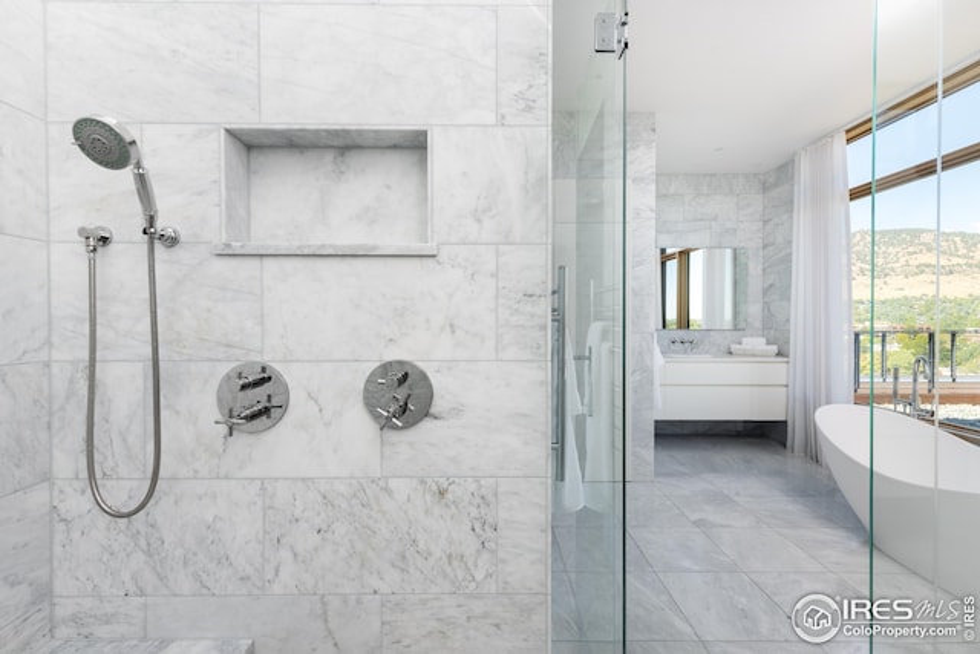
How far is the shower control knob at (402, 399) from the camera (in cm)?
138.6
